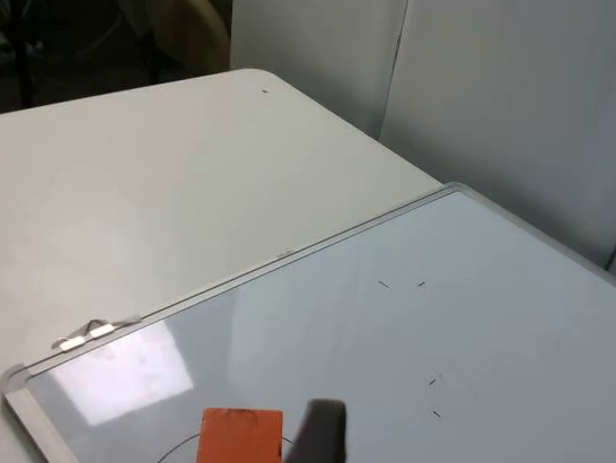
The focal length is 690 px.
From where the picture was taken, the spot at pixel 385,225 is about 79.6 cm away.
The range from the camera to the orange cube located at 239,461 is 40.3 cm.
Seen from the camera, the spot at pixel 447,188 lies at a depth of 88.3 cm.
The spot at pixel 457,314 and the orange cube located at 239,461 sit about 34.3 cm from each other.
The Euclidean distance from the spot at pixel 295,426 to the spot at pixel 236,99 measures 59.7 cm.
